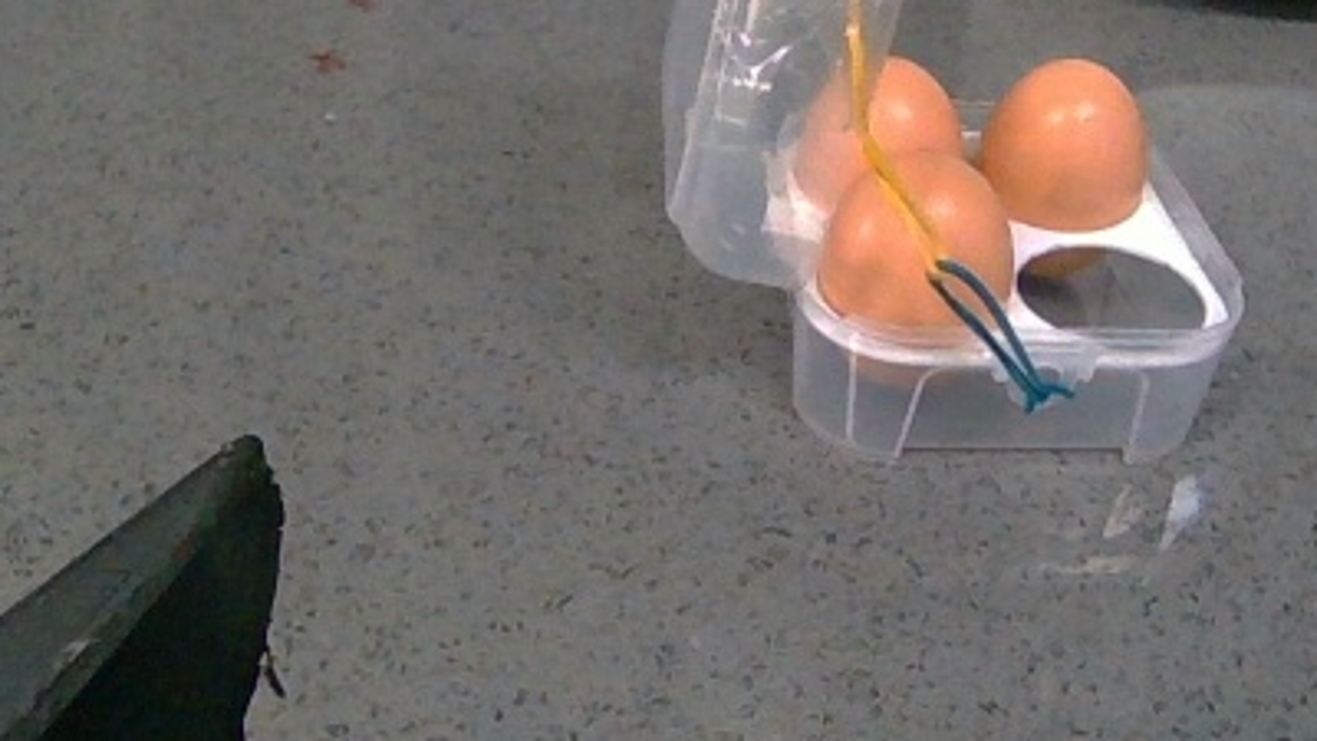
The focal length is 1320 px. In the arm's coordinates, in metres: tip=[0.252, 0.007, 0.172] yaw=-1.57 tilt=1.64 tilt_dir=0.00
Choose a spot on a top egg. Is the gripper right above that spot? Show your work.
Top egg: at (1068, 149)
Where the gripper would land: below the picture
Error right in the picture ~ 0.082 m
Error up in the picture ~ 0.203 m
Picture right, in the arm's axes = (cos(yaw), sin(yaw)) = (cos(-1.57), sin(-1.57)) = (0.001, -1.000)
Picture up, in the arm's axes = (-sin(yaw), cos(yaw)) = (1.000, 0.001)
Move = error right * picture right + error up * picture up = 0.082 * (0.001, -1.000) + 0.203 * (1.000, 0.001) = (0.203, -0.082) m
Goal = tip + move = (0.252, 0.007) + (0.203, -0.082) = (0.455, -0.075) m
Length of the move = sqrt(0.203**2 + (-0.082)**2) = 0.219 m
Lined up (within 0.02 m)? 0.219 >= 0.02, so no
